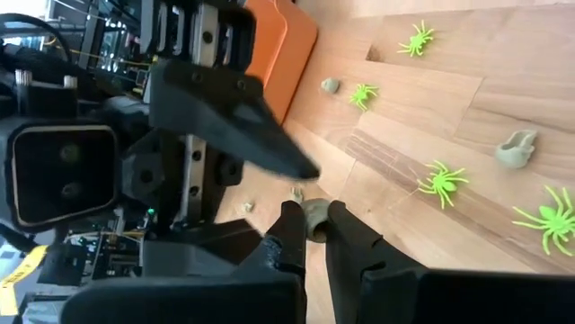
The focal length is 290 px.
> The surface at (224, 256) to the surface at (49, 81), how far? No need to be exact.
Estimated: 0.14 meters.
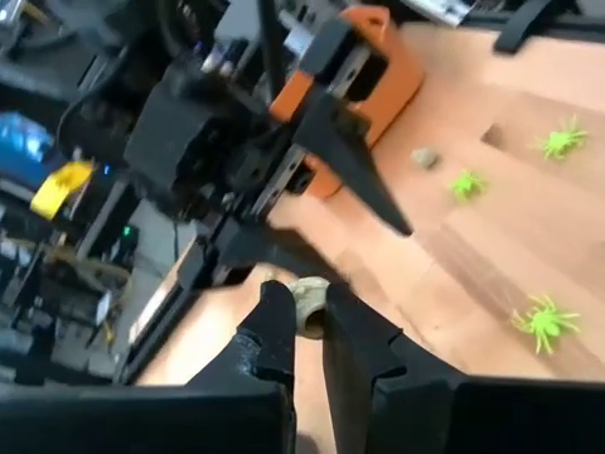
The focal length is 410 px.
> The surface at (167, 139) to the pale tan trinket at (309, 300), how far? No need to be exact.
Estimated: 0.14 meters.
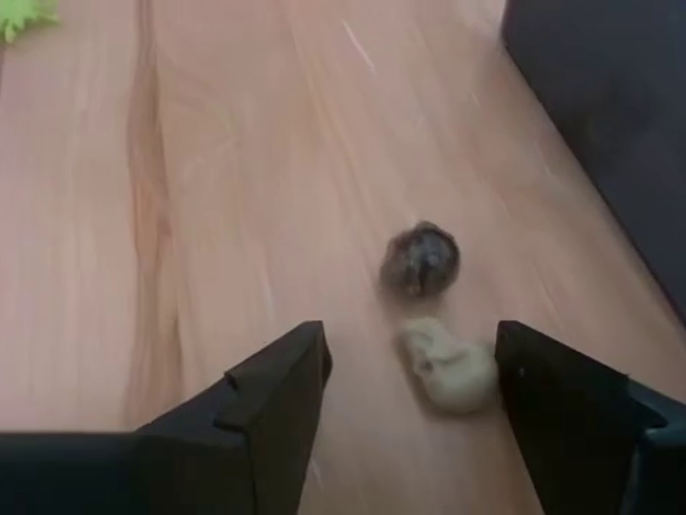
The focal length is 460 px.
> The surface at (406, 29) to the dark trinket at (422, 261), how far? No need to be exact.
Estimated: 0.10 meters.
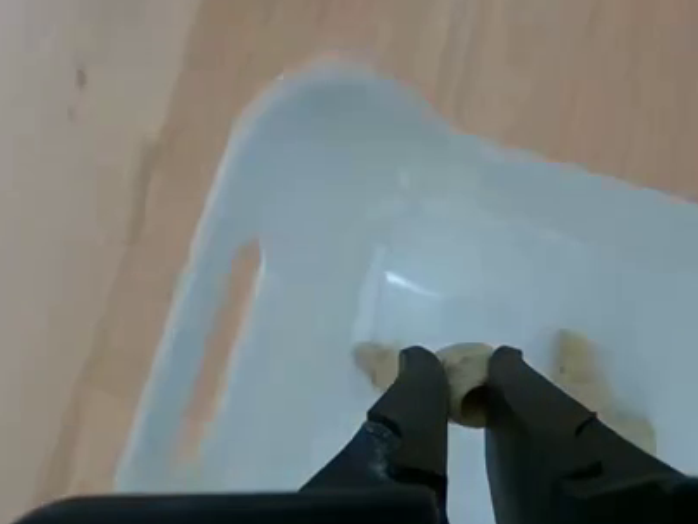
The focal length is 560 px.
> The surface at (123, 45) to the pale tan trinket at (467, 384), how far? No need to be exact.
Estimated: 0.20 meters.
